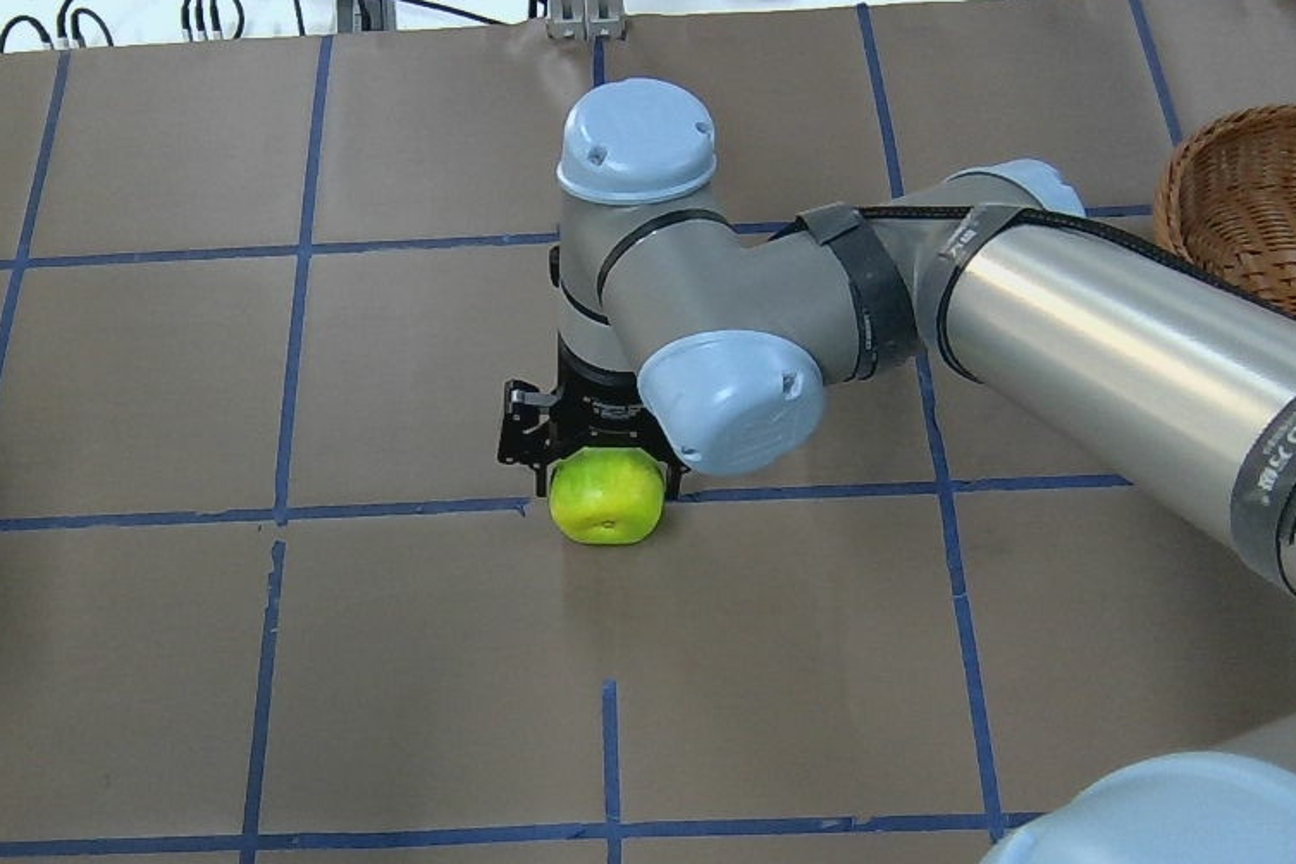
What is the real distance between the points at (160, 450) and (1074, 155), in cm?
77.1
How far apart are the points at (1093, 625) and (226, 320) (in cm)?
69.6
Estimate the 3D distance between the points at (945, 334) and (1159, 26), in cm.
69.6
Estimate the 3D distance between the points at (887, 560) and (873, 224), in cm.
35.0
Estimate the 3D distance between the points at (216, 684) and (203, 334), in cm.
29.7
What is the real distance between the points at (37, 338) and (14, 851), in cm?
41.1
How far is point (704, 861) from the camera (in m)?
0.773
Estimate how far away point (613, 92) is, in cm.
58.7
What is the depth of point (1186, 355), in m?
0.407
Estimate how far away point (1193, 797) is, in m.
0.234
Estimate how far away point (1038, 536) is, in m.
0.858
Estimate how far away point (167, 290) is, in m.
0.986
